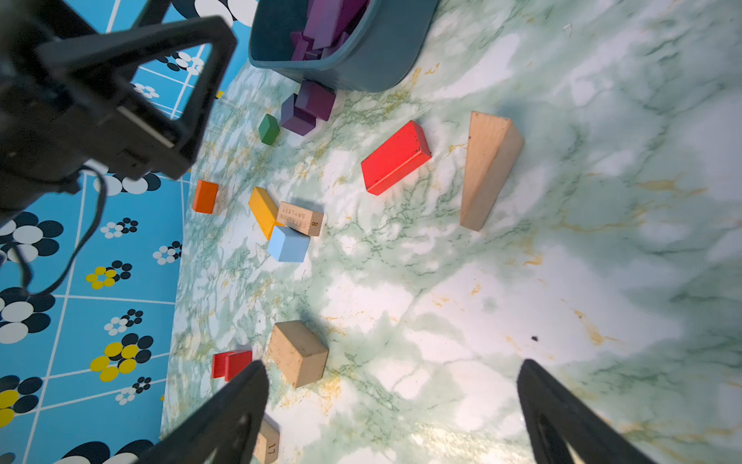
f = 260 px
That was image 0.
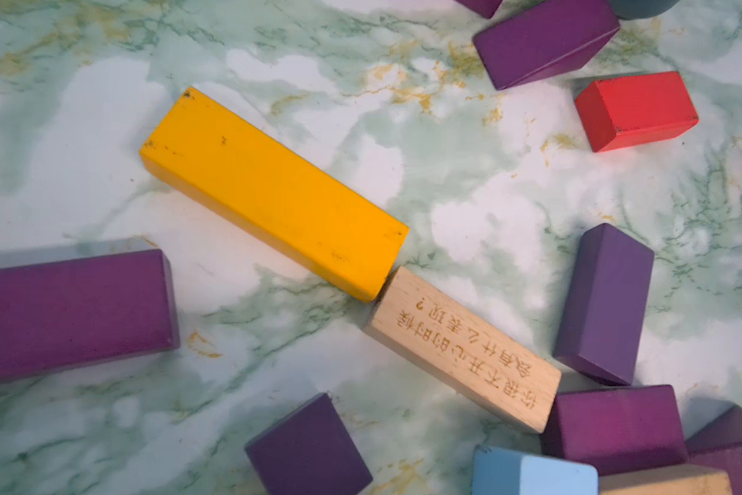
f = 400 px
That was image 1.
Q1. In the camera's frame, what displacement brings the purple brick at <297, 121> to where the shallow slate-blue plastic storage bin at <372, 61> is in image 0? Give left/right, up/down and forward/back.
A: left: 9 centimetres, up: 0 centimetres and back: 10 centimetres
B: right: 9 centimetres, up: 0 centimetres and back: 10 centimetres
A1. B

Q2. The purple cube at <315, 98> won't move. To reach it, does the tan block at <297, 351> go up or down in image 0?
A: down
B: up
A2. B

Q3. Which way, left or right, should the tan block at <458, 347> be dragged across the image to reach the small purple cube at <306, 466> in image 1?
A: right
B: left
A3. B

